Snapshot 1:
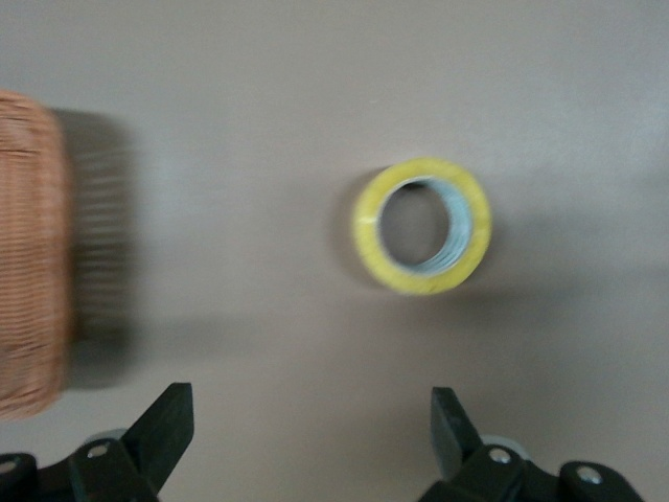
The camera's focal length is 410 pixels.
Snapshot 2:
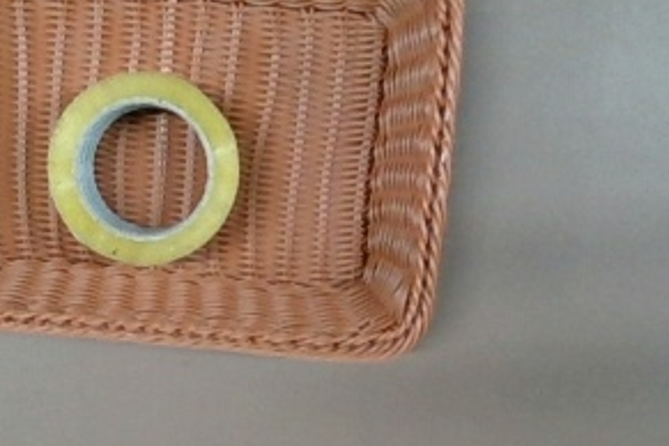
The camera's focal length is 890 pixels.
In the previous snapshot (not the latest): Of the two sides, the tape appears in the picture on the right.
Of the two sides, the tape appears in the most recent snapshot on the left.
